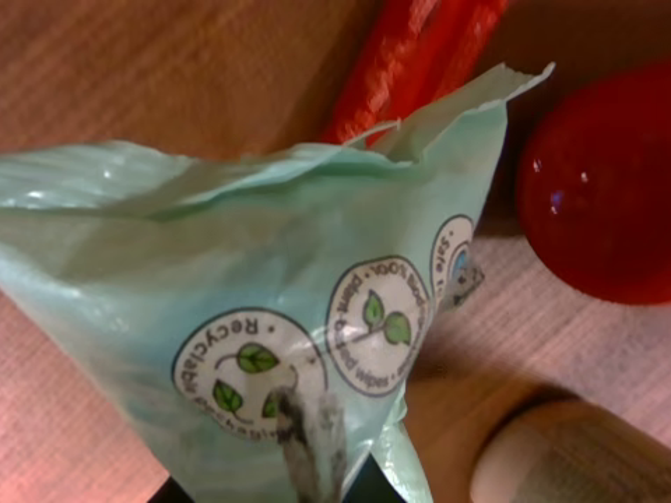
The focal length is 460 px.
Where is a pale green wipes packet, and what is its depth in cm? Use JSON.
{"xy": [243, 308], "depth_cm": 6.3}
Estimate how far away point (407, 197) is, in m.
0.079
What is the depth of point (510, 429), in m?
0.167
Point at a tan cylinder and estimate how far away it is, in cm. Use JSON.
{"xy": [578, 454], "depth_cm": 14.5}
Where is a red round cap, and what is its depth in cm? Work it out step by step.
Position in the image: (635, 182)
Edges: (624, 74), (624, 303)
Size in the image = 303 - 74 = 229 px
Real size ≈ 6.1 cm
Distance = focal length * real size / size in the image = 460 * 6.1 / 229 = 12.3 cm
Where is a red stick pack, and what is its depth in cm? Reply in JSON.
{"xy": [411, 63], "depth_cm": 12.7}
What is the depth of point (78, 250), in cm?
6.5
